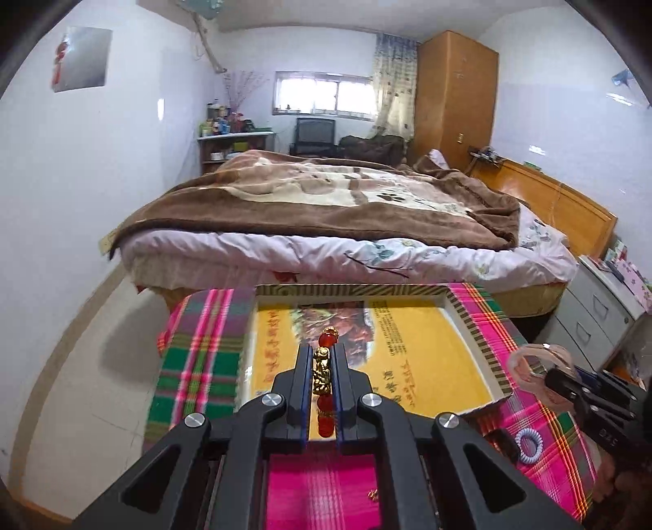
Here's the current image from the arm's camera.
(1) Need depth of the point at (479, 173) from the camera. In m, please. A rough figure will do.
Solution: 1.74 m
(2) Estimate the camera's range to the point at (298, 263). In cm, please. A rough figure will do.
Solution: 65 cm
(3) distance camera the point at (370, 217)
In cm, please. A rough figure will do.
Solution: 87 cm
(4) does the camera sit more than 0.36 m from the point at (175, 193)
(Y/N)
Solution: Y
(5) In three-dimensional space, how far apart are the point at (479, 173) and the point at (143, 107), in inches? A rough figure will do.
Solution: 107 in
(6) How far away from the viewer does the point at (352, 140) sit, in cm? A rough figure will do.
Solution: 218 cm
